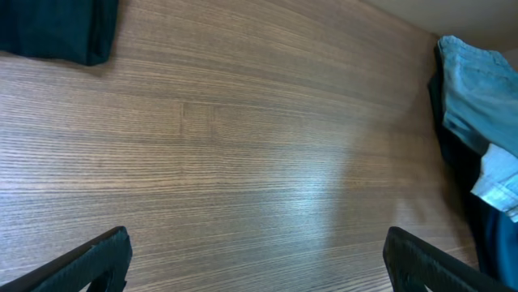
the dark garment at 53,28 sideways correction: 0.172 metres to the left.
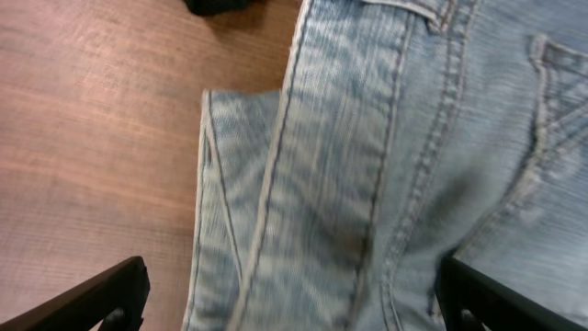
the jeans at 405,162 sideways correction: 0.052 metres to the right.
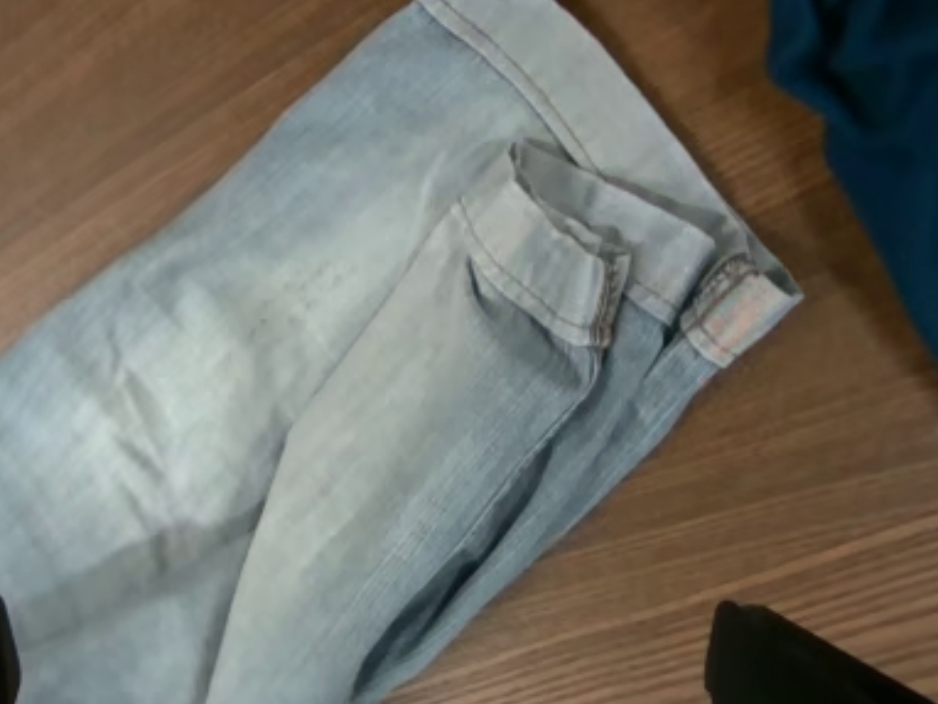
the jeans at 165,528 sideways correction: 0.099 metres to the left.
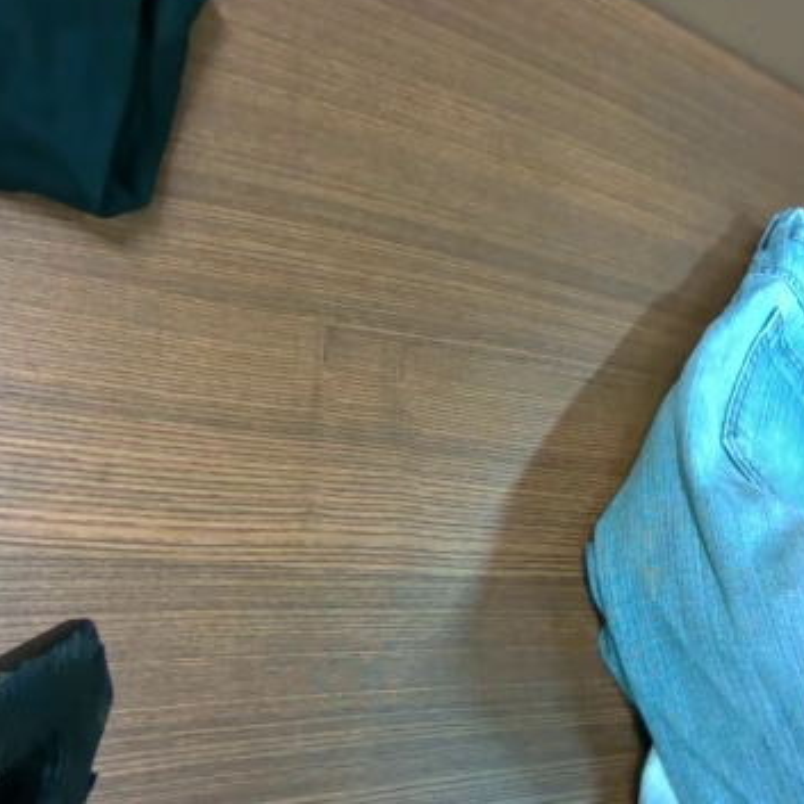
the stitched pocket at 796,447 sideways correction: 0.181 metres to the right.
